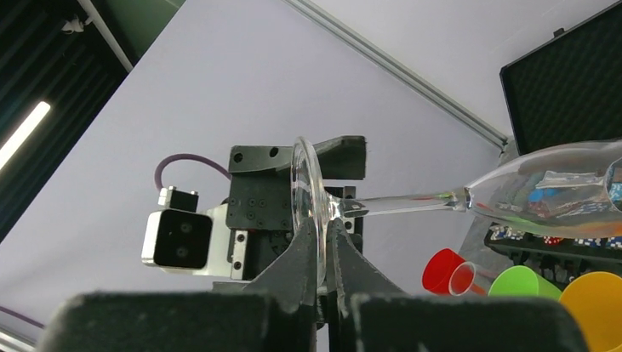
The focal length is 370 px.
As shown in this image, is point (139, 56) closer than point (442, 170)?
No

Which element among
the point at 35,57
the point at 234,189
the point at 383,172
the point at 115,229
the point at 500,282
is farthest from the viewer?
the point at 35,57

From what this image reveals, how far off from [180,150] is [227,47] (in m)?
0.291

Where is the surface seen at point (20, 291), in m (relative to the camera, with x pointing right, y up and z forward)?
(-0.625, -0.249, 0.811)

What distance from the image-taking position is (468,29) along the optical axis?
78.5 cm

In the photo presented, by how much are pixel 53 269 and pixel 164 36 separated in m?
0.598

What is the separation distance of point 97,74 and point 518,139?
2.949m

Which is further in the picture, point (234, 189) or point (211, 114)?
point (211, 114)

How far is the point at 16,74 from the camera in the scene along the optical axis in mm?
2155

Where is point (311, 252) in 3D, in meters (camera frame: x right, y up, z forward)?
(0.000, -0.022, 0.104)

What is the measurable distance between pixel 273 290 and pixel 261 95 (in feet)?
2.992

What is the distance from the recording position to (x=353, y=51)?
3.324ft

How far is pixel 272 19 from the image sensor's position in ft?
3.214

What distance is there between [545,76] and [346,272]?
786 mm

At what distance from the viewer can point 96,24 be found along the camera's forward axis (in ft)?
7.831

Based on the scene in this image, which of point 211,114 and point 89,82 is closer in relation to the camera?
point 211,114

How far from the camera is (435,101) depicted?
1.030 m

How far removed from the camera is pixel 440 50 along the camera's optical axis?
886 mm

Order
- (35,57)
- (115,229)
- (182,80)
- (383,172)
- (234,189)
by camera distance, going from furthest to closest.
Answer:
(35,57) → (383,172) → (182,80) → (115,229) → (234,189)

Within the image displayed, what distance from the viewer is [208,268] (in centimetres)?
28.0

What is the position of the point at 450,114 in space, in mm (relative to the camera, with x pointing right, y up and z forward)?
(403, 177, 1044)

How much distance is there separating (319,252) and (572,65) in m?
0.742

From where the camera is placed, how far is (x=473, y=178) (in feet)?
3.396
